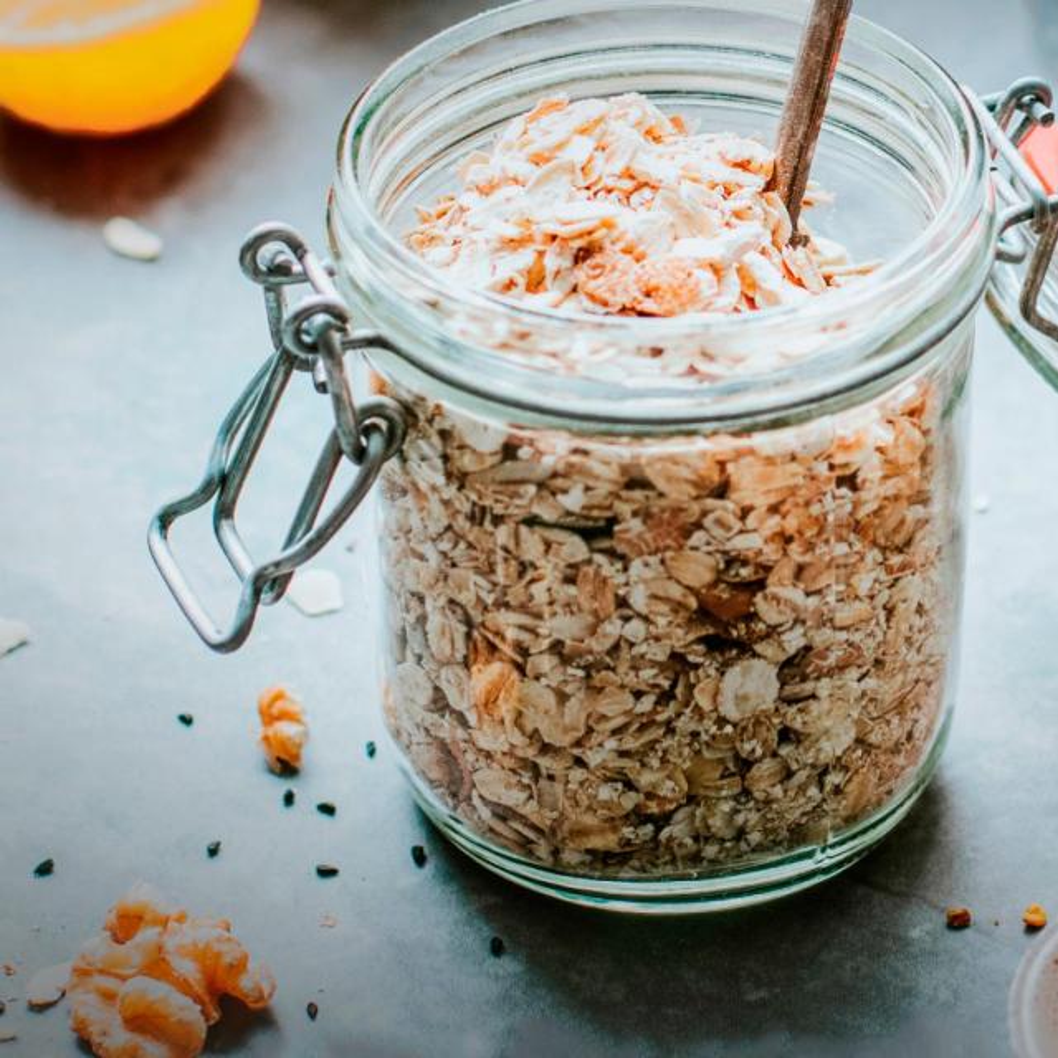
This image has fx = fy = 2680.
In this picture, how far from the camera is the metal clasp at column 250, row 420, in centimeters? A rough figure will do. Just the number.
37
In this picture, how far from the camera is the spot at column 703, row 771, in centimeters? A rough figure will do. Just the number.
37
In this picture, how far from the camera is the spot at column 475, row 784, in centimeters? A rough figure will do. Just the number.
38
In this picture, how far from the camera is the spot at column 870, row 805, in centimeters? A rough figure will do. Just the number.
39
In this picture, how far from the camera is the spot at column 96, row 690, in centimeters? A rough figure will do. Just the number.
43
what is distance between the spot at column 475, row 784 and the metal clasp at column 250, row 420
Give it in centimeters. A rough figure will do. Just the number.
6
